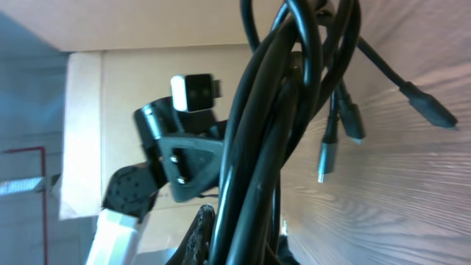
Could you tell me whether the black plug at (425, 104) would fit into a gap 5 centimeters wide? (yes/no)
yes
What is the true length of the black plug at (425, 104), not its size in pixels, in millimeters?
about 67 millimeters
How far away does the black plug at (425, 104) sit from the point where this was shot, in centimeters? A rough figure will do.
about 25 centimeters
